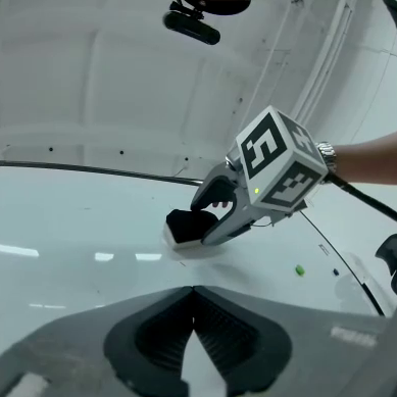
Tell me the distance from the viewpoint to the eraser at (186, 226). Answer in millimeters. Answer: It's roughly 254 millimeters from the lens.
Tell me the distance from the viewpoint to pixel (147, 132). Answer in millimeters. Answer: It's roughly 2130 millimeters from the lens.
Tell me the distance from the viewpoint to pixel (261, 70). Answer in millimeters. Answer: It's roughly 2067 millimeters from the lens.
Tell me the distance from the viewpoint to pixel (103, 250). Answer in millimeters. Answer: It's roughly 193 millimeters from the lens.
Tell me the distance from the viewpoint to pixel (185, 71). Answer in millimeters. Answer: It's roughly 1799 millimeters from the lens.
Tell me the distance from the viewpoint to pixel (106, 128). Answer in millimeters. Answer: It's roughly 1864 millimeters from the lens.
